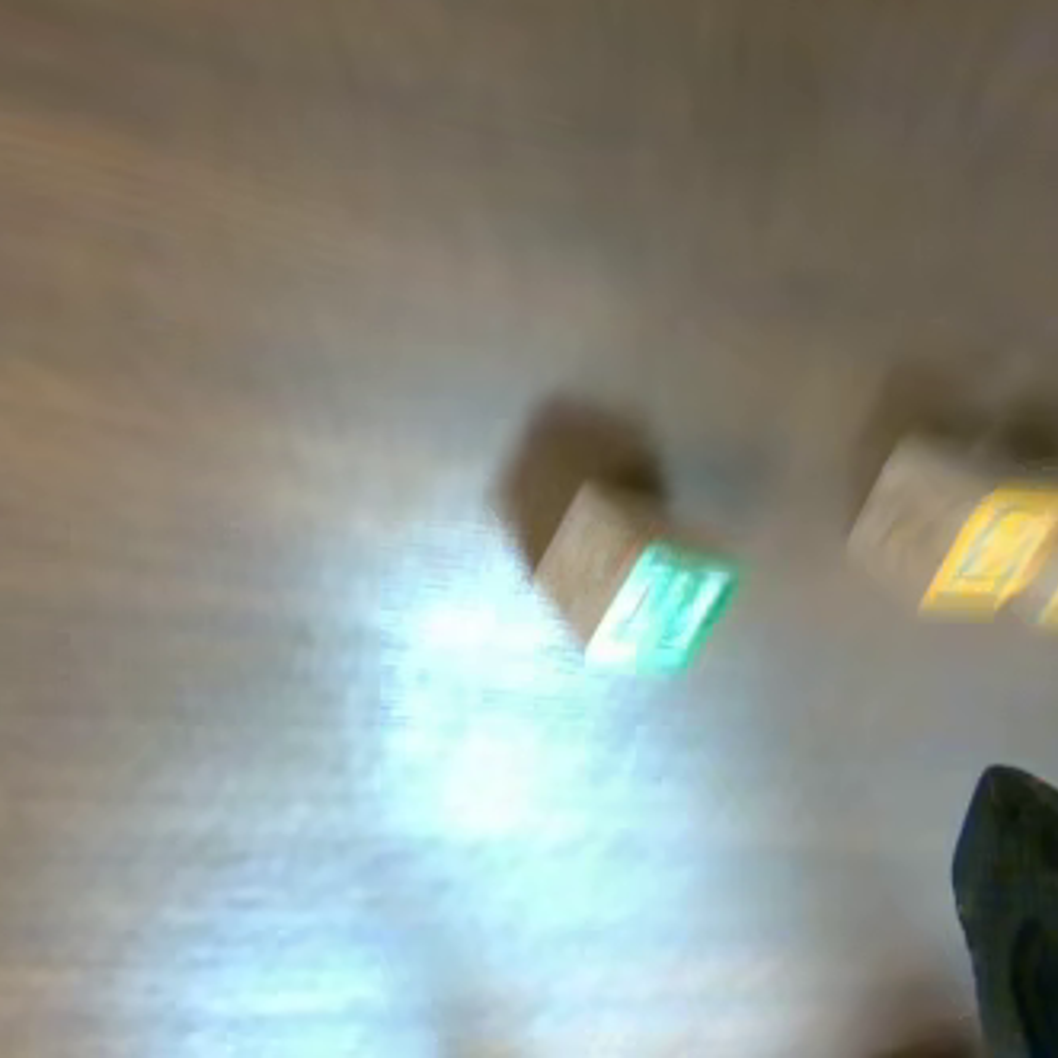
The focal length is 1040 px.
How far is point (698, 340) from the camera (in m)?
0.24
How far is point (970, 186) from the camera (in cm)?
24.5
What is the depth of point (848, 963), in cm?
40.5
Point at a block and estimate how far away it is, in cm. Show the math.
Position in the image: (631, 576)
Endpoints: (555, 540), (703, 635)
Apparent span = √((703 − 555)² + (635 − 540)²) = 176 px
Physical span ≈ 4.5 cm
Distance from the camera = focal length × physical span ÷ apparent span = 1040 × 4.5 ÷ 176 = 26.6 cm
